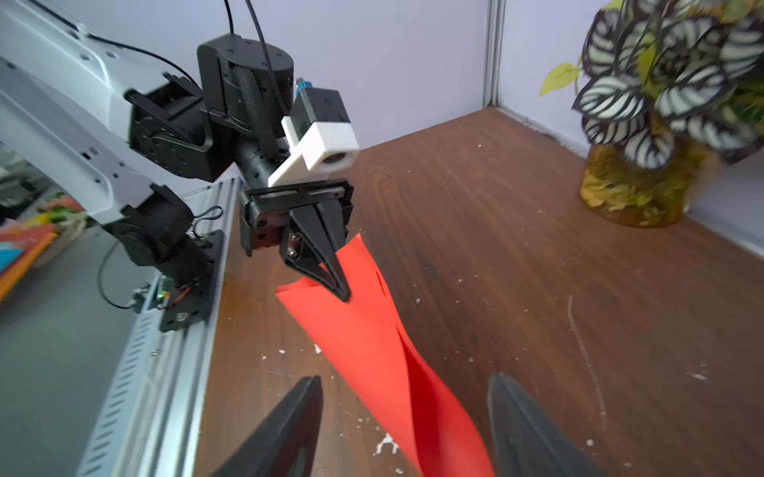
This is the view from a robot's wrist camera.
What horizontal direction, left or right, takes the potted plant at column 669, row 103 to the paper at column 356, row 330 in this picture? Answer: Left
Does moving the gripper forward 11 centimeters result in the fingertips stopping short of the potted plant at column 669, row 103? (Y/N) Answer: Y
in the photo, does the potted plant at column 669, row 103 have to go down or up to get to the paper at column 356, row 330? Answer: Down
